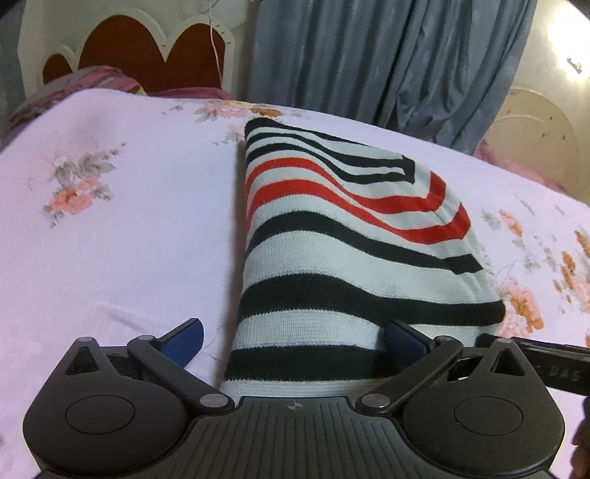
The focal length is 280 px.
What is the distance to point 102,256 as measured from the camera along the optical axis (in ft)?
0.505

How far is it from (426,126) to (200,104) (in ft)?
4.213

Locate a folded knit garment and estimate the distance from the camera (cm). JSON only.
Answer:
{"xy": [332, 236], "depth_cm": 15.7}

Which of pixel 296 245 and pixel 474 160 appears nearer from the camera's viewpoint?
pixel 296 245

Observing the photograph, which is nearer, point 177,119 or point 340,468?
point 340,468

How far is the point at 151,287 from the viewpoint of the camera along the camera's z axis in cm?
14.8

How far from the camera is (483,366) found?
0.218 ft

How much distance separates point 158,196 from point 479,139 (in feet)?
5.321

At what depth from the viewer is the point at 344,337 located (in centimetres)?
11.9

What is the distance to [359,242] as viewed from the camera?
0.558 feet

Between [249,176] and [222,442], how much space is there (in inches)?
7.36

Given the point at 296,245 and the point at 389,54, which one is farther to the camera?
the point at 389,54

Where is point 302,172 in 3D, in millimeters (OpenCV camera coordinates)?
(5, -58, 190)

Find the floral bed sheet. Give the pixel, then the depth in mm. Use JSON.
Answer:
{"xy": [111, 240], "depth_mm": 163}

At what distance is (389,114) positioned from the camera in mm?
1280

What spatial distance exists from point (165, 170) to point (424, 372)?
241mm

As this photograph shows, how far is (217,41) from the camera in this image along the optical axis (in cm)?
100.2

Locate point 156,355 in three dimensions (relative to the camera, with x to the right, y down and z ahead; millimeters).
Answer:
(-47, 34, 82)

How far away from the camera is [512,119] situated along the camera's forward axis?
1224 mm
